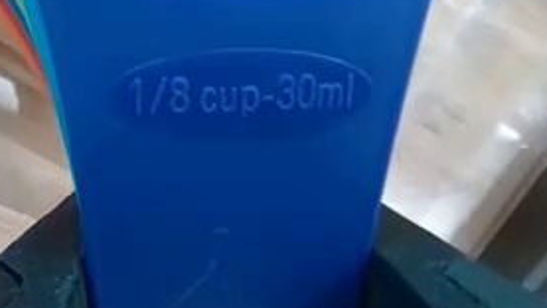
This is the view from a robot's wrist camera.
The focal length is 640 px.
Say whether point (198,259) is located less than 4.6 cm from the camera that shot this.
No.

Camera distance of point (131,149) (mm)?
~71 mm.

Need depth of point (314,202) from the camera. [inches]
~3 in.

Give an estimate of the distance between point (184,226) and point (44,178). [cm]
~11 cm.

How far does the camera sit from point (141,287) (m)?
~0.08 m.

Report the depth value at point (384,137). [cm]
~8 cm.

